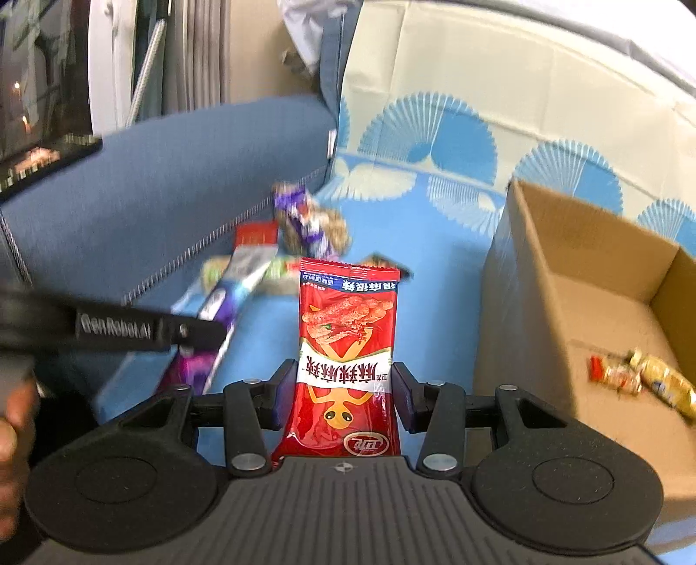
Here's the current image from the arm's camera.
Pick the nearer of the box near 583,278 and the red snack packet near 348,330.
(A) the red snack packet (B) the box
A
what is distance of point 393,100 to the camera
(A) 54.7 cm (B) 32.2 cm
A
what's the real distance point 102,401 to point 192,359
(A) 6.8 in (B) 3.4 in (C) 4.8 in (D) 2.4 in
C
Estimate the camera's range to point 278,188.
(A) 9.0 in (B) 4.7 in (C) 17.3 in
C
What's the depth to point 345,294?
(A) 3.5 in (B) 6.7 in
B
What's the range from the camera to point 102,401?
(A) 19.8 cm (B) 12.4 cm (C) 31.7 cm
A
